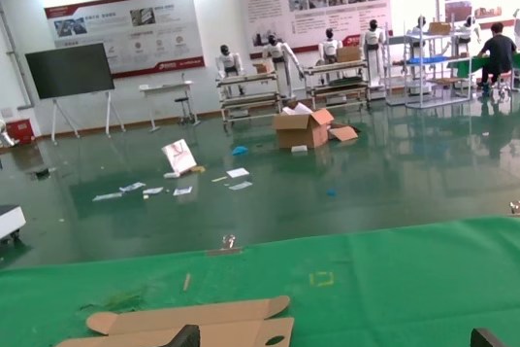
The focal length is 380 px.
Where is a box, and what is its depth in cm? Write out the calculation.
Position in the image: (296, 129)
Opposite edges: (276, 132), (326, 127)
Span in the image = √((326 − 276)² + (132 − 127)²) = 50 px
Actual span ≈ 58.7 cm
Depth = focal length × actual span ÷ span in the image = 380 × 58.7 ÷ 50 = 446.1 cm
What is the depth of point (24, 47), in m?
5.938
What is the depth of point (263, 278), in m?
0.652
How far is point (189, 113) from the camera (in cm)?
664.3
